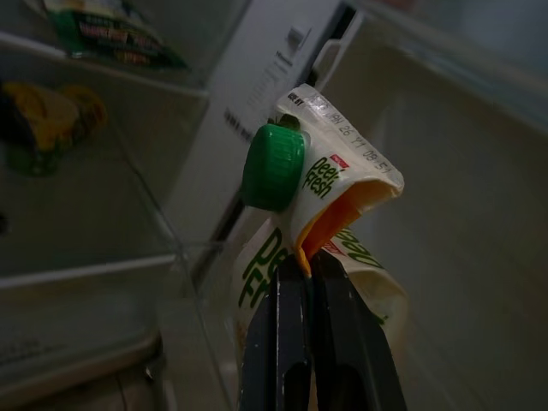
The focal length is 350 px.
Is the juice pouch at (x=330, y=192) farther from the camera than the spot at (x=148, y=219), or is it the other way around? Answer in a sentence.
The spot at (x=148, y=219) is more distant.

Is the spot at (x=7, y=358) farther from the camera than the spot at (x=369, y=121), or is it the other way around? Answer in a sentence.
The spot at (x=7, y=358) is more distant.

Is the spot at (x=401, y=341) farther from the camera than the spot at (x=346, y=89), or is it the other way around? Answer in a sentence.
The spot at (x=346, y=89) is more distant.

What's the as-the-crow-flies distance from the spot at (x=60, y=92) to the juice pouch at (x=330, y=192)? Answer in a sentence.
My estimate is 0.466 m.

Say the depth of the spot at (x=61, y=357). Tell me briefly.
Roughly 0.418 m from the viewpoint.

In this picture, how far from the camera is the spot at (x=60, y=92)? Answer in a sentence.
Its depth is about 0.434 m.

